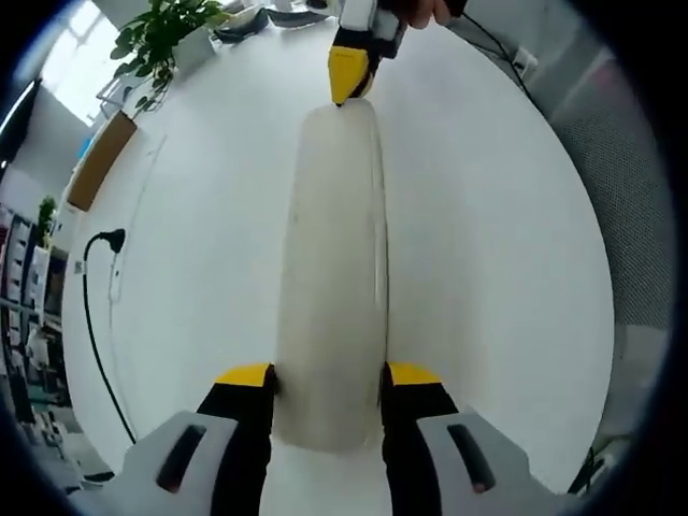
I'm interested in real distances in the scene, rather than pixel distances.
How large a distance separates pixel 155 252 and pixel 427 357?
277mm

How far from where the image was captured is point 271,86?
235 millimetres

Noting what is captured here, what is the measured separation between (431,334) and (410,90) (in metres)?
0.235

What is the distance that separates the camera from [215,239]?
178 millimetres

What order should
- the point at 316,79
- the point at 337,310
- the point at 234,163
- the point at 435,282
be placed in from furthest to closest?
the point at 316,79 > the point at 234,163 > the point at 435,282 > the point at 337,310

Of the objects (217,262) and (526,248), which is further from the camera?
(217,262)

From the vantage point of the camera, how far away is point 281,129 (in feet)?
0.652

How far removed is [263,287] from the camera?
0.514ft

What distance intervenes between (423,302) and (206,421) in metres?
0.128

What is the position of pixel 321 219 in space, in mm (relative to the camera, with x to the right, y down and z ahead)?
(-8, -22, 121)

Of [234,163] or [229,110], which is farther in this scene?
[229,110]

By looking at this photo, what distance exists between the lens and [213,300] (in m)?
0.163

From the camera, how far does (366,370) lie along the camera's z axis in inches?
3.94

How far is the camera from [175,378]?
153 mm

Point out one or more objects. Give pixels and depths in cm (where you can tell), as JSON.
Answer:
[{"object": "potted plant", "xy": [161, 38]}, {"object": "white table", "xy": [194, 280], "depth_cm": 17.3}, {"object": "black cable", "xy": [88, 312]}]

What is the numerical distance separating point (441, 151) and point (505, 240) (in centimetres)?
8.7

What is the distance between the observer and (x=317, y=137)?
5.42 inches

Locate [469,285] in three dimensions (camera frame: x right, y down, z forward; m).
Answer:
(0.085, 0.016, 0.128)
